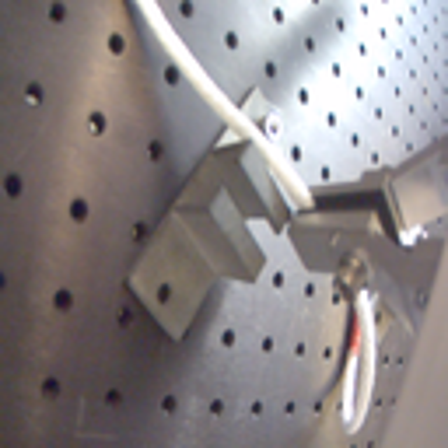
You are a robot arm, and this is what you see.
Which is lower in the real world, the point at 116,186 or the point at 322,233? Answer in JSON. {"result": "point at 116,186"}
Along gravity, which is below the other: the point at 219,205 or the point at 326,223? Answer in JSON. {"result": "point at 219,205"}
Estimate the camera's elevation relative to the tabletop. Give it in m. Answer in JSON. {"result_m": 0.133}
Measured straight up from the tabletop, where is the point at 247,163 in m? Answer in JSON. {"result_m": 0.028}
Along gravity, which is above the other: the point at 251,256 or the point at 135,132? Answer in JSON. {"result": "point at 251,256"}
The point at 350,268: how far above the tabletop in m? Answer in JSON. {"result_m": 0.070}
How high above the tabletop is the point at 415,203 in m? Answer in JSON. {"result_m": 0.080}
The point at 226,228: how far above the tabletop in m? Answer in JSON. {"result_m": 0.029}
